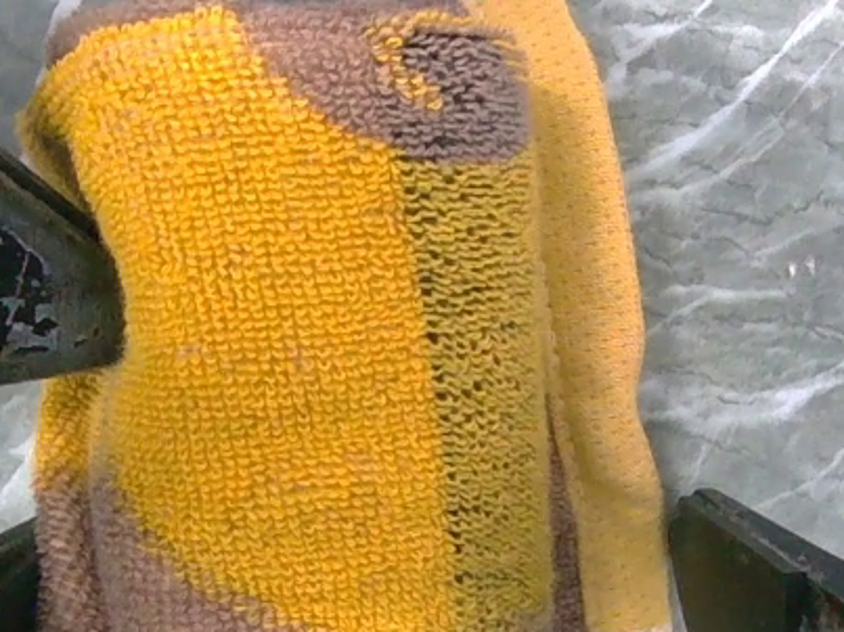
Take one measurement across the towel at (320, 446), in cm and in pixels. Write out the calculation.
True size ≈ 8.9 cm
Opposite edges: (36, 456), (641, 436)
Size in pixels = √((641 - 36)² + (456 - 436)²) = 605 px
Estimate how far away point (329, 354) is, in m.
0.105
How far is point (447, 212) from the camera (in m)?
0.107
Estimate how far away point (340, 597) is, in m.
0.109
